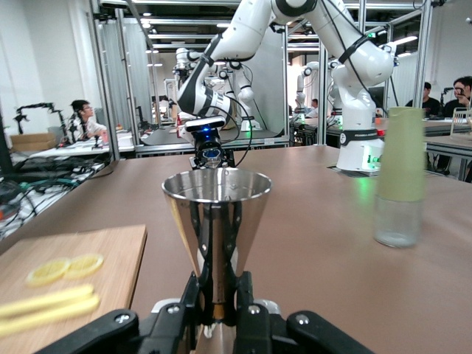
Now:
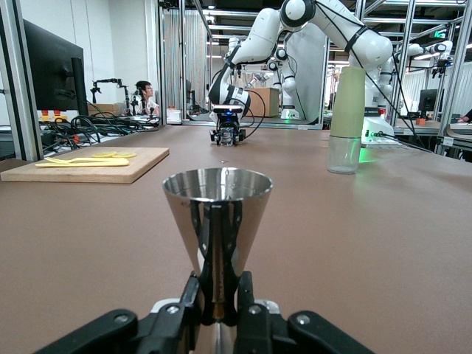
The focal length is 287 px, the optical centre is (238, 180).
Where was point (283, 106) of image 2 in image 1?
[242, 117]
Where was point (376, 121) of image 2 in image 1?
[377, 144]
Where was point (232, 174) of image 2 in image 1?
moved
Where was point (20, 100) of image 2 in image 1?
out of view
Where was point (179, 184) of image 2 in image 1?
moved
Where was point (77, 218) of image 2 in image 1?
out of view
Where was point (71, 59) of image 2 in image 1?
out of view
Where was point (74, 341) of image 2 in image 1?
on the gripper
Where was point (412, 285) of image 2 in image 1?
out of view
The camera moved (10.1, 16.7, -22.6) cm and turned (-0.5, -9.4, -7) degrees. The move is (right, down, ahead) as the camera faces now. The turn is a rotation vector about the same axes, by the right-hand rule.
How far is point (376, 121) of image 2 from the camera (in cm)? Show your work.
In image 1: (377, 144)
Lens distortion: small
Without the rotation = (377, 144) rotated by (0.5, 9.4, 7) degrees = (445, 160)
Disparity in x = 445 − 376 = 69 px
Pixels from centre = 445 − 238 = 207 px
Depth = (focal length × move right − pixels from centre × move ahead) ÷ disparity = (287 × 10.1 − 207 × (-22.6)) ÷ 69 = (2898.7 − (-4678.2)) ÷ 69 = 7576.9 ÷ 69 = 109.8 cm
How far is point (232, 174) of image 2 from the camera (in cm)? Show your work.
In image 1: it moved, so can't triangulate
Estimated depth ≈ 14.0 cm
